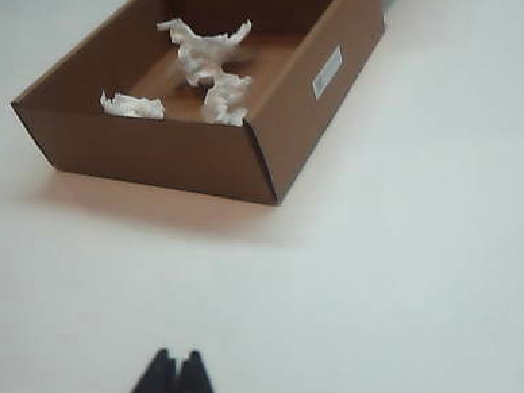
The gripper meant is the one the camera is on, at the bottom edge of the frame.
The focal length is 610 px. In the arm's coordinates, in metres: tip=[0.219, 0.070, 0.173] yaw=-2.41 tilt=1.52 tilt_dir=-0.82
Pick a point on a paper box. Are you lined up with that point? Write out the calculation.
Paper box: at (149, 147)
Where the gripper would land if lowered straight down: below the image
Gap right in the image ≈ -0.091 m
Gap up in the image ≈ 0.251 m
Image right, in the arm's axes = (cos(yaw), sin(yaw)) = (cos(-2.41), sin(-2.41)) = (-0.744, -0.668)
Image up, in the arm's axes = (-sin(yaw), cos(yaw)) = (0.668, -0.744)
Move = gap right * image right + gap up * image up = -0.091 * (-0.744, -0.668) + 0.251 * (0.668, -0.744) = (0.235, -0.126) m
Target = tip + move = (0.219, 0.070) + (0.235, -0.126) = (0.454, -0.056) m
Length of the move = sqrt(0.235^2 + (-0.126)^2) = 0.267 m
Lined up (within 0.02 m)? 0.267 >= 0.02, so no
